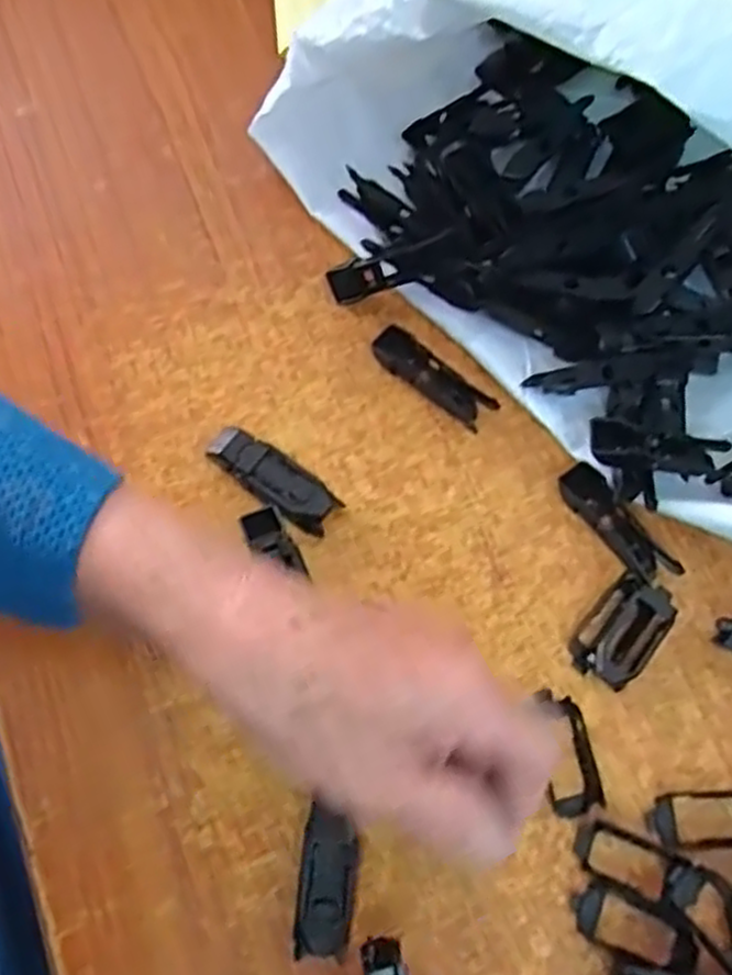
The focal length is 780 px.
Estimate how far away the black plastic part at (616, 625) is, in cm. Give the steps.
Edge pixels: (658, 584), (595, 676)
Real size ≈ 5.0 cm
Size in the image = √((658 − 595)² + (676 − 584)²) = 112 px
Depth = focal length × real size ÷ size in the image = 780 × 5.0 ÷ 112 = 34.8 cm
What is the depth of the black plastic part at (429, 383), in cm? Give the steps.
Edge pixels: (377, 336), (478, 414)
Real size ≈ 6.3 cm
Size in the image = √((478 − 377)² + (414 − 336)²) = 128 px
Depth = focal length × real size ÷ size in the image = 780 × 6.3 ÷ 128 = 38.4 cm
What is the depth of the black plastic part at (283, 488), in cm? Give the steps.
Edge pixels: (216, 437), (327, 516)
Real size ≈ 6.3 cm
Size in the image = √((327 − 216)² + (516 − 437)²) = 136 px
Depth = focal length × real size ÷ size in the image = 780 × 6.3 ÷ 136 = 36.1 cm
